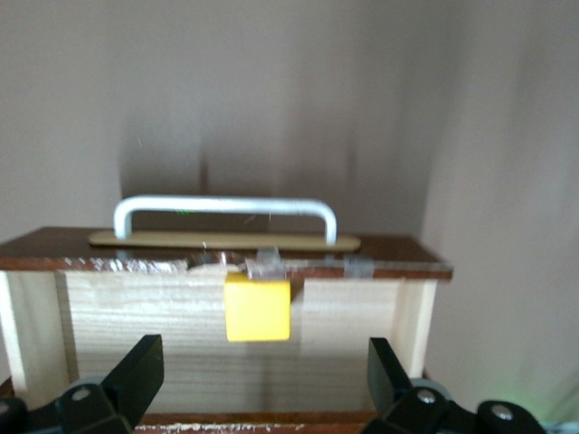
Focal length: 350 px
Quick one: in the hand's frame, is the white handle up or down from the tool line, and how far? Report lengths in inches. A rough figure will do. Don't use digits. Up two inches
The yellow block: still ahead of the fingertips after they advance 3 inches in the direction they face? Yep
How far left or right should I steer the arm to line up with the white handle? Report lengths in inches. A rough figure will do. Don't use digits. Left two inches
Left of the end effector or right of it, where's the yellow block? Left
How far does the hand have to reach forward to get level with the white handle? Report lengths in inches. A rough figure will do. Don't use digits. Four inches
